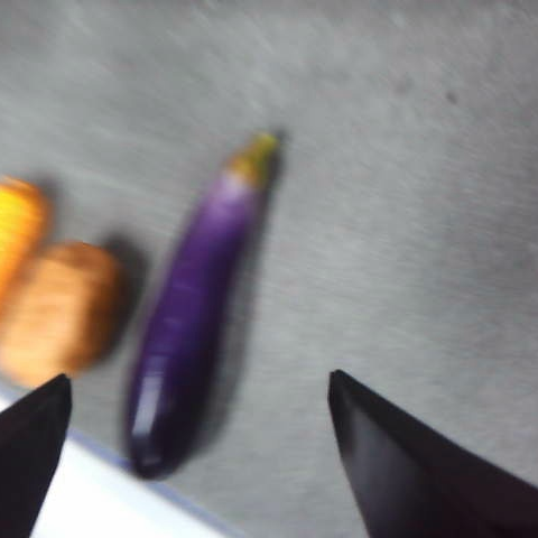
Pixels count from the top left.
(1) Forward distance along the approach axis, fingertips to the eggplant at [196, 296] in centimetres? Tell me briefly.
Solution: 14.7 cm or so.
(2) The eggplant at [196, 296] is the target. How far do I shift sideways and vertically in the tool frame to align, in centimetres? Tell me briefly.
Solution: Go 0.2 cm to the left and 4.2 cm down.
